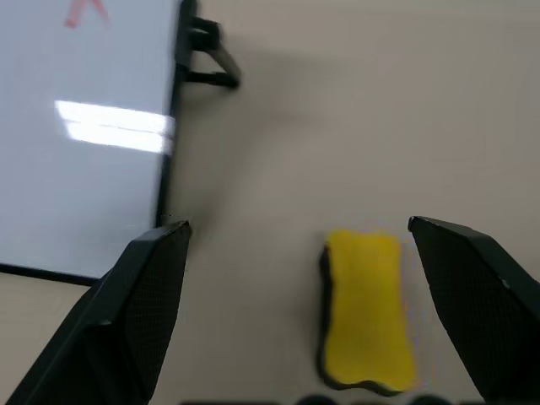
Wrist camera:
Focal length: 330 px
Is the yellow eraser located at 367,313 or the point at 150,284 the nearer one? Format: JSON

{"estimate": "point at 150,284"}

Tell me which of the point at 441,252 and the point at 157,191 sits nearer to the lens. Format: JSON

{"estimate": "point at 441,252"}

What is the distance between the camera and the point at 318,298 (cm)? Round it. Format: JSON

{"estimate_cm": 18}

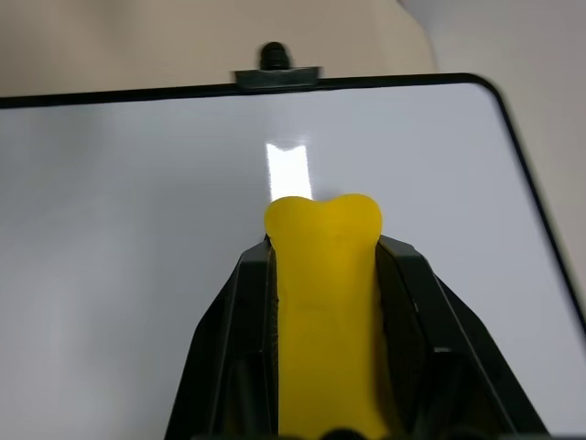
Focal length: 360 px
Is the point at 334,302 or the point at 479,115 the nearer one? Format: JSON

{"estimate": "point at 334,302"}

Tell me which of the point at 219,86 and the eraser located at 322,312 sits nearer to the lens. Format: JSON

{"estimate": "eraser located at 322,312"}

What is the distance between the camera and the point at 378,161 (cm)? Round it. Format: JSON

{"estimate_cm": 12}

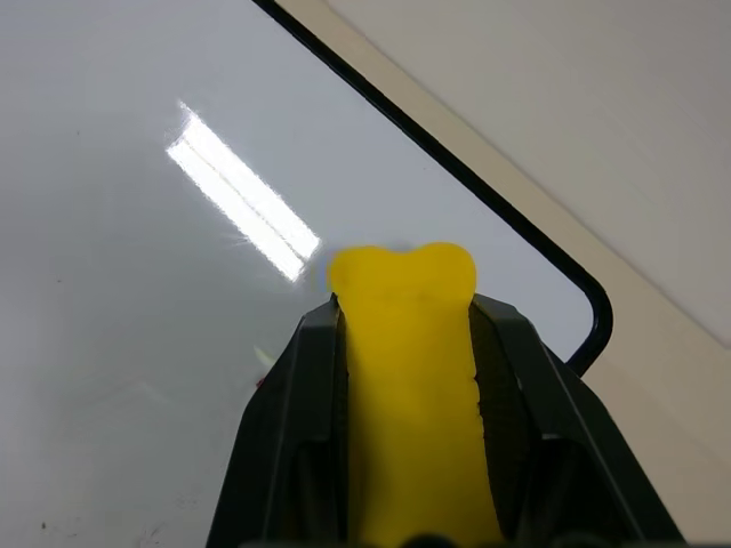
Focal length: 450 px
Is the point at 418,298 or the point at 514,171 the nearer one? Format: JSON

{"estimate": "point at 418,298"}

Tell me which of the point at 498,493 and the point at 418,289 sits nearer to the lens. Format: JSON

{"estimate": "point at 498,493"}

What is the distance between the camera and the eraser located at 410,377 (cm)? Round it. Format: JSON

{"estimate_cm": 9}

